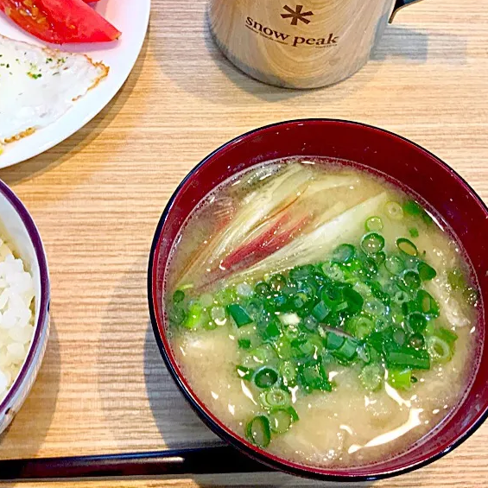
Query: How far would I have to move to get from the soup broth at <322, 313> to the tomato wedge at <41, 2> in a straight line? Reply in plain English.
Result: A straight line from the soup broth at <322, 313> to the tomato wedge at <41, 2> would be 17.6 centimeters long.
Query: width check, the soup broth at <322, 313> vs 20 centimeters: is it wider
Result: Nope.
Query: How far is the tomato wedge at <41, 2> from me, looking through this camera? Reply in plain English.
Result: The estimated depth of the tomato wedge at <41, 2> from the camera is 45.0 centimeters.
